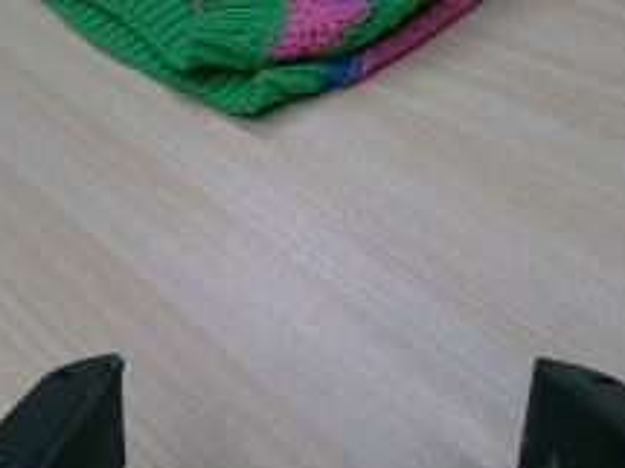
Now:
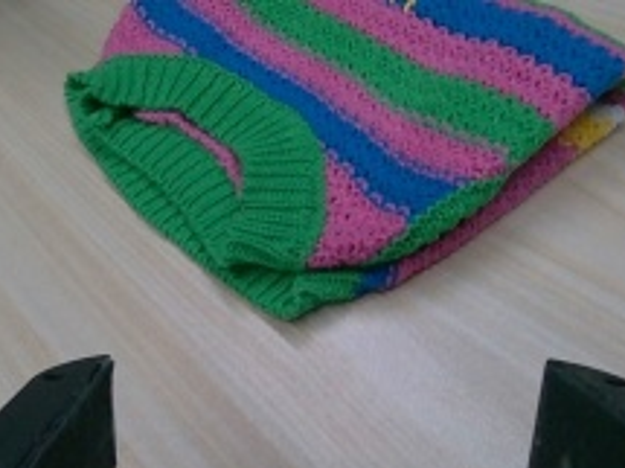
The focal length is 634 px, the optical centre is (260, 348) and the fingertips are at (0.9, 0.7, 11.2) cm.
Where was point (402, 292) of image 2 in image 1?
[366, 84]
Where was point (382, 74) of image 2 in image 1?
out of view
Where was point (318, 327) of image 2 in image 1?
[283, 121]
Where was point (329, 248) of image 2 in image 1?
[292, 35]
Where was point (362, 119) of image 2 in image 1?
out of view
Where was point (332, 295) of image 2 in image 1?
[297, 85]
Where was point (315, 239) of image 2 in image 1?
[277, 29]
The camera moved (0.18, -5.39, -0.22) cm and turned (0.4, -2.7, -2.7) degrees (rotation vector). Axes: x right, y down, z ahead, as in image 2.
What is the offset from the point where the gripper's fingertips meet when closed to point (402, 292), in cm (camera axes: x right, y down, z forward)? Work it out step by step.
In image 1: (366, 84)
Lens distortion: small
Without the rotation = (366, 84) rotated by (-0.4, 2.7, 2.7) degrees = (409, 93)
Parallax in y = 93 - 292 = -199 px
Pixels from centre = 93 - 348 = -255 px
Depth = (focal length * move down - pixels from centre * move ahead) / parallax = (634 * (-5.39) - (-255) * (-0.22)) / (-199) = (-3417.26 - 56.1) / (-199) = -3473.36 / (-199) = 17.5 cm
Right of the camera = (x - centre x) * depth / focal length = (402 - 260) * 17.5 / 634 = 3.9 cm
Down from the camera = (y - centre y) * depth / focal length = (292 - 348) * 17.5 / 634 = -1.5 cm
Offset = (right, down, depth) - fingertips = (3.9, -1.5, 17.5) - (0.9, 0.7, 11.2) = (3.0, -2.2, 6.3) cm
Would closing now pinch that exact spot? no
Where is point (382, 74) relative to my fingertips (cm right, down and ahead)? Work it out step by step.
In image 1: out of view, so can't triangulate
Estimated depth: about 20.0 cm
Right of the camera = (x - centre x) * depth / focal length = (382 - 260) * 20.0 / 634 = 3.8 cm
Down from the camera = (y - centre y) * depth / focal length = (74 - 348) * 20.0 / 634 = -8.6 cm
Offset = (right, down, depth) - fingertips = (3.8, -8.6, 20.0) - (0.9, 0.7, 11.2) = (2.9, -9.3, 8.8) cm
Would closing now pinch that exact spot? no
